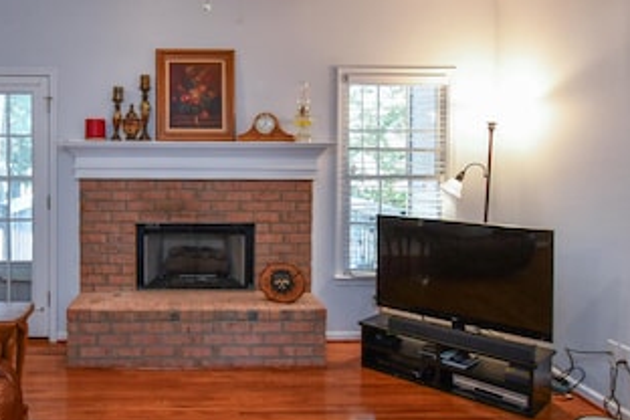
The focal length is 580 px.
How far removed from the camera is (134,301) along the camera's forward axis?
3.98m

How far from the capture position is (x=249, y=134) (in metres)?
4.24

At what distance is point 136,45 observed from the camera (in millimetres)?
4114

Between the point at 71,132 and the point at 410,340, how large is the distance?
280 cm

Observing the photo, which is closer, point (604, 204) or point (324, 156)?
point (604, 204)

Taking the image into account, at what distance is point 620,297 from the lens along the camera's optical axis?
354cm

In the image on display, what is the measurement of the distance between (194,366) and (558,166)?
268cm

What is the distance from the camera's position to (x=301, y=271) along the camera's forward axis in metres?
4.48

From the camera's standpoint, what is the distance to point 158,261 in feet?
14.2

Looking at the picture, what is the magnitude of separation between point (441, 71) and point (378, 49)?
0.51 m

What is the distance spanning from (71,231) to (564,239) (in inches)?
132

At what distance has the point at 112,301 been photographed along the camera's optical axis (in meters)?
3.96

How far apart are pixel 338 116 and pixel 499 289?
1640 millimetres

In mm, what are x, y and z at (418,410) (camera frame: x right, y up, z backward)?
(540, -1102, -3553)

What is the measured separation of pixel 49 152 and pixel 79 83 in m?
0.57

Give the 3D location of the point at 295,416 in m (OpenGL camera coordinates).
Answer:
(-0.14, -1.11, -3.35)

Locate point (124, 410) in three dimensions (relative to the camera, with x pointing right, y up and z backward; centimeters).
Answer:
(-108, -111, -324)

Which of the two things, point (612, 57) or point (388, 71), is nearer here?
point (612, 57)

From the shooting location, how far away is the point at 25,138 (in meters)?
4.05

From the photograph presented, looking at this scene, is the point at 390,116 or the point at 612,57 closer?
the point at 612,57

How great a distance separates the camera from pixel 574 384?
13.0ft
